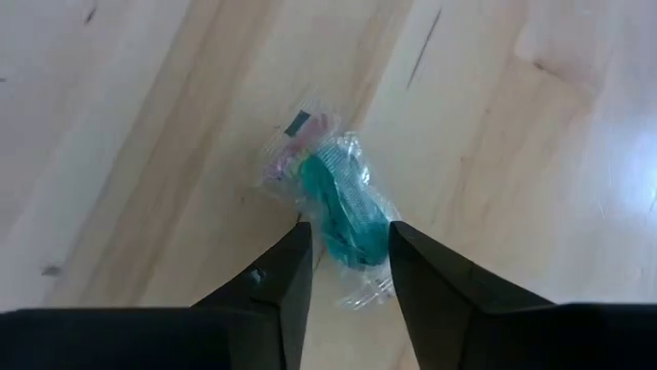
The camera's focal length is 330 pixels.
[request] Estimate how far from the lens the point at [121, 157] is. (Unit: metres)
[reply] 0.110 metres.
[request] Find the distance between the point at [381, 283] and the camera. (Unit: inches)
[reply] 4.7 inches.
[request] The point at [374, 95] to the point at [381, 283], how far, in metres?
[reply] 0.069 metres.
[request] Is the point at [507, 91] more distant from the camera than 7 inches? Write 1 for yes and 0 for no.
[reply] 0
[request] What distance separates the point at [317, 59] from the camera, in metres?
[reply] 0.123 metres.
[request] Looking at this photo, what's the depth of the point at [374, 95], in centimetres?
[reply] 12.6 centimetres.
